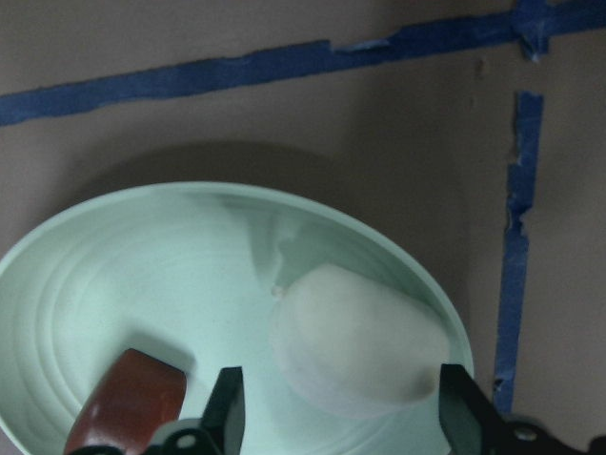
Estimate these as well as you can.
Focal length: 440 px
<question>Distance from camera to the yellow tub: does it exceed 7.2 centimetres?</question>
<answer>I can't find the yellow tub in this picture.</answer>
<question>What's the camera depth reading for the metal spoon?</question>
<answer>I can't find the metal spoon in this picture.</answer>
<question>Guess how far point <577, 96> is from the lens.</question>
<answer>The depth is 14.6 centimetres.</answer>
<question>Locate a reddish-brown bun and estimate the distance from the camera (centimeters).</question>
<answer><127, 404>, 17.7 centimetres</answer>
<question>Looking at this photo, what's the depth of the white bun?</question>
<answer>15.5 centimetres or so.</answer>
